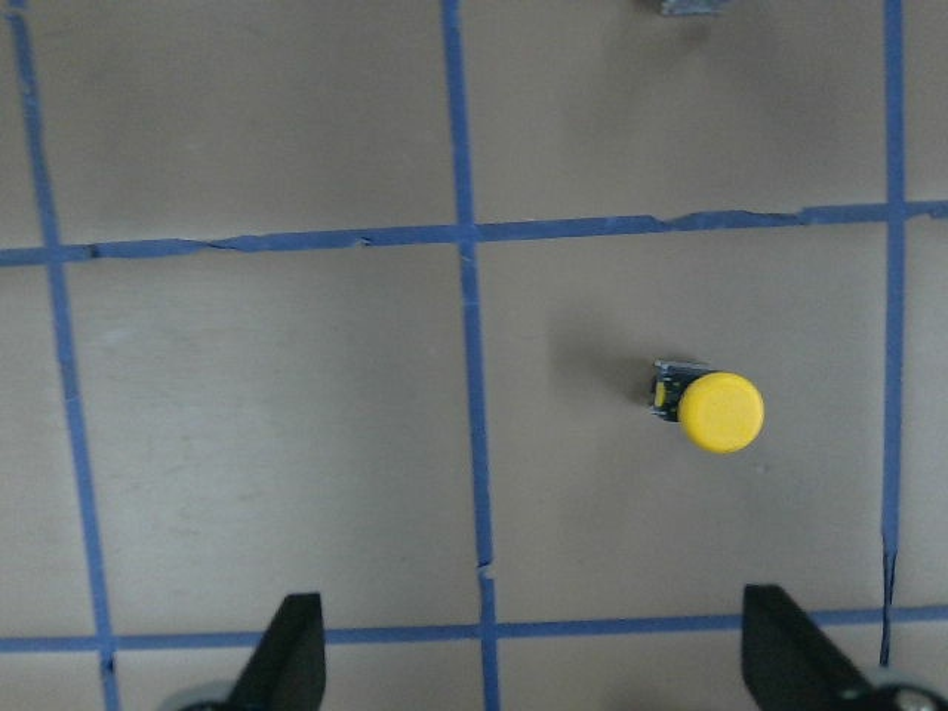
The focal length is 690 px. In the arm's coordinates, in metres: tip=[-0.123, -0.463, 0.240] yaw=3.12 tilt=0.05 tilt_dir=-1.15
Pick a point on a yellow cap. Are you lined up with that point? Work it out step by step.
Yellow cap: pixel (722, 406)
Where the gripper would land: (508, 427)
Gap right in the picture ≈ 0.097 m
Gap up in the picture ≈ 0.022 m
Picture right, in the arm's axes = (cos(yaw), sin(yaw)) = (cos(3.12), sin(3.12)) = (-1.000, 0.022)
Picture up, in the arm's axes = (-sin(yaw), cos(yaw)) = (-0.022, -1.000)
Move = gap right × picture right + gap up × picture up = 0.097 × (-1.000, 0.022) + 0.022 × (-0.022, -1.000) = (-0.097, -0.020) m
New position = tip + move = (-0.123, -0.463) + (-0.097, -0.020) = (-0.220, -0.483) m
Distance to move = √((-0.097)² + (-0.020)²) = 0.099 m
Lined up (within 0.02 m)? 0.099 ≥ 0.02, so no
